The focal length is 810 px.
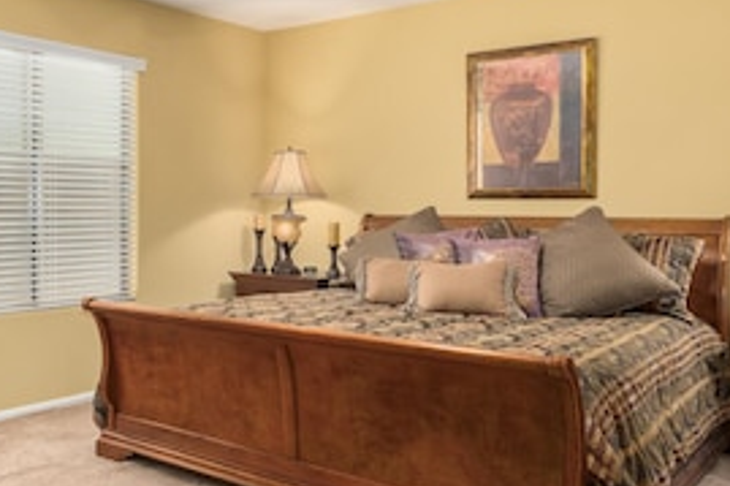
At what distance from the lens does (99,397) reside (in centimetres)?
373

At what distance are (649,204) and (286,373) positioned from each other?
258 centimetres

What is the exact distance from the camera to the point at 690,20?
4735mm

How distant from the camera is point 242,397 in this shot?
3344 millimetres

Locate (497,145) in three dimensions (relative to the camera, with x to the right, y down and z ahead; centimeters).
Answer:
(76, -60, 523)

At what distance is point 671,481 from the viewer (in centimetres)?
347

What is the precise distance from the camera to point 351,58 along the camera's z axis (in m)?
5.76

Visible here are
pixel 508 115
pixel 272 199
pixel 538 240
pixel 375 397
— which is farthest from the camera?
pixel 272 199

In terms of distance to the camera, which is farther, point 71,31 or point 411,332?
point 71,31

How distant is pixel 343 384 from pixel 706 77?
9.26 feet

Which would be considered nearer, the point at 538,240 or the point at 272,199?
the point at 538,240

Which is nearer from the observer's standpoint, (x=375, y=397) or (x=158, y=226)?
(x=375, y=397)

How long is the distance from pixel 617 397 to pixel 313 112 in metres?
3.55

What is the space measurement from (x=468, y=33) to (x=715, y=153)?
1.53 metres

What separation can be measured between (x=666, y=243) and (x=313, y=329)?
229 centimetres

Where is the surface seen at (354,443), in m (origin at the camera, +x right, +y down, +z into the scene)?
(-0.06, 0.73, 3.07)

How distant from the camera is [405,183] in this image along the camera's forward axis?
5.57 m

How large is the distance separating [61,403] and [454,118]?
118 inches

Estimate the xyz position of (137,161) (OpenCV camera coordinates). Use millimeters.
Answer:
(-1477, -528, 5084)

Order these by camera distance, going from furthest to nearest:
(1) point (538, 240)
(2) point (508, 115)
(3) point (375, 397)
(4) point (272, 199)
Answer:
(4) point (272, 199) → (2) point (508, 115) → (1) point (538, 240) → (3) point (375, 397)

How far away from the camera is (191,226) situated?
556 centimetres

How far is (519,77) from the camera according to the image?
5148 millimetres

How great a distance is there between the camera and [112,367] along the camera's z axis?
12.2ft
